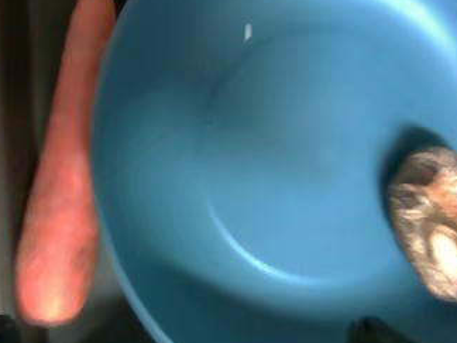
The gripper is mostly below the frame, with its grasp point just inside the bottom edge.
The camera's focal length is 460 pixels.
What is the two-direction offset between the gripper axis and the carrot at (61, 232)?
46 mm to the left / 20 mm down.
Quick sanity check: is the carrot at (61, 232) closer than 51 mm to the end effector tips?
No.
